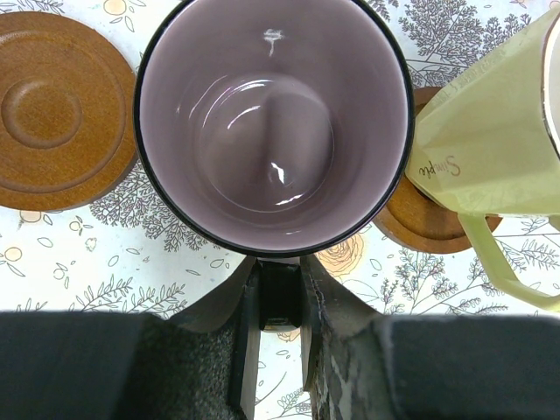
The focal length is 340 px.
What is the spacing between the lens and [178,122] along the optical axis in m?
0.12

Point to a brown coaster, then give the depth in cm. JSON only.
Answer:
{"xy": [420, 219], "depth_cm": 21.8}

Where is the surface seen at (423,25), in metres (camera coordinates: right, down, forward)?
(0.097, -0.130, 0.235)

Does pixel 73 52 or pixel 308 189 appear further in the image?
pixel 73 52

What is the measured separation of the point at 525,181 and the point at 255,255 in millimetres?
102

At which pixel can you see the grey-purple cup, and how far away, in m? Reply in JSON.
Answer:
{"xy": [273, 123], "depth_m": 0.136}

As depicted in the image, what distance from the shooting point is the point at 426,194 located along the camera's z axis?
21.4 cm

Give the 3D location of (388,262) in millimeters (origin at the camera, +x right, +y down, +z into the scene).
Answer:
(69, 31, 224)

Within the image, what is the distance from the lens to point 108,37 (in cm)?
20.2

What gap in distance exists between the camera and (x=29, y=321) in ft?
0.11

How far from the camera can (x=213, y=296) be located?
0.302 ft

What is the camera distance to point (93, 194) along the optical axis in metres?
0.19

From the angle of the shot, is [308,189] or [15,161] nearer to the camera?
[308,189]

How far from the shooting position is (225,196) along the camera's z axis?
135 millimetres

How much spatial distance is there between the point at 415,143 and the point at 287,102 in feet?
0.30

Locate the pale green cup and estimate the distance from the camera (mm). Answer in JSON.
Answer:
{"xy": [490, 140], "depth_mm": 130}

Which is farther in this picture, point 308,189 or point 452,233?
point 452,233

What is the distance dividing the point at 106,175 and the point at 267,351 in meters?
0.14

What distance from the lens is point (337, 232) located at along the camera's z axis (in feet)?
0.33

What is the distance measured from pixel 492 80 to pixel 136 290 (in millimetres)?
204
